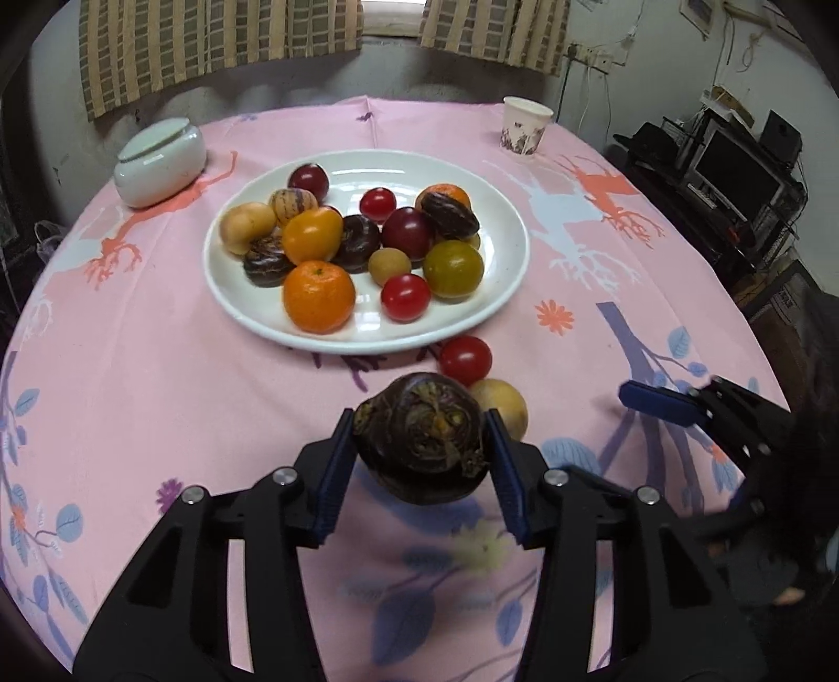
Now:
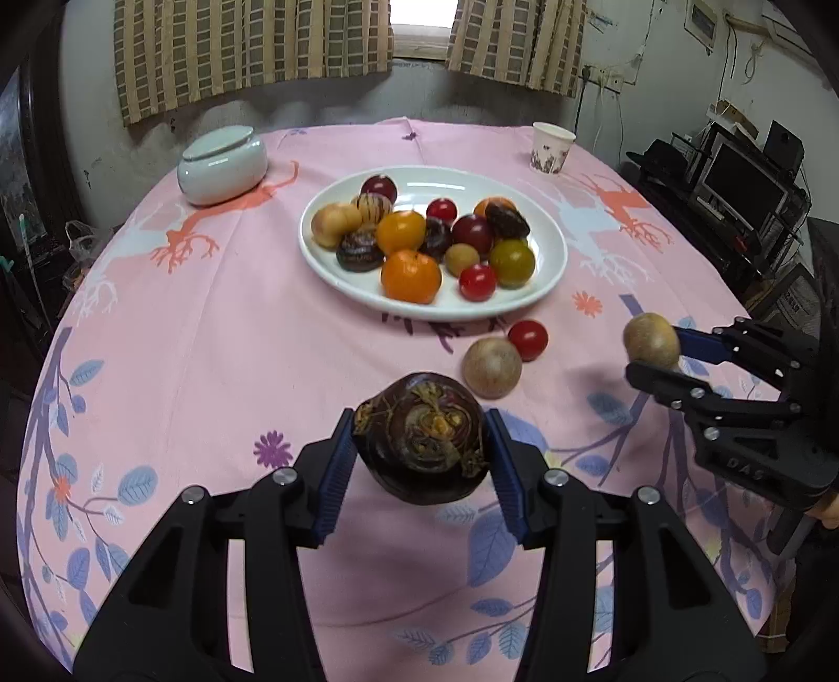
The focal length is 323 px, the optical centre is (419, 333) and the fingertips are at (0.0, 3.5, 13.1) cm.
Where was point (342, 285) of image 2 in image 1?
[231, 310]
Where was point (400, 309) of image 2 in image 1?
[292, 342]
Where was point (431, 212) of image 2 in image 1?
[364, 206]
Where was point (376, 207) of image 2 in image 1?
[294, 204]
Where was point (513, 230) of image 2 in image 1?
[454, 228]
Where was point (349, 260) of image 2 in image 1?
[254, 274]
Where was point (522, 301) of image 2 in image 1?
[464, 321]
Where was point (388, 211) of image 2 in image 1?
[310, 207]
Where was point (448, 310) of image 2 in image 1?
[356, 342]
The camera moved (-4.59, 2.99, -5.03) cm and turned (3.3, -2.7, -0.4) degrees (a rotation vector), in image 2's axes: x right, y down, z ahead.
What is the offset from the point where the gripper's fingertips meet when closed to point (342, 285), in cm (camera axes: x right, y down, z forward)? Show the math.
Match in image 1: (231, 310)
Lens distortion: too large to triangulate
Depth by eye ~ 21.7 cm
Right of the camera = (x - centre x) * depth / focal length = (342 - 419) * 21.7 / 323 = -5.2 cm
Down from the camera = (y - centre y) * depth / focal length = (285 - 333) * 21.7 / 323 = -3.2 cm
From the fingertips = (right, down, depth) - fingertips = (-5.2, -3.2, 21.7) - (0.0, 3.5, 13.1) = (-5.2, -6.7, 8.6) cm
Would the fingertips close on that exact spot? no
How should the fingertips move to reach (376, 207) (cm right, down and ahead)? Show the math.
Match in image 1: (294, 204)
Lens distortion: too large to triangulate
Depth by eye ~ 28.3 cm
Right of the camera ~ -4.0 cm
Down from the camera ~ -11.7 cm
From the fingertips = (right, down, depth) - fingertips = (-4.0, -11.7, 28.3) - (0.0, 3.5, 13.1) = (-4.0, -15.2, 15.2) cm
Would the fingertips close on that exact spot? no
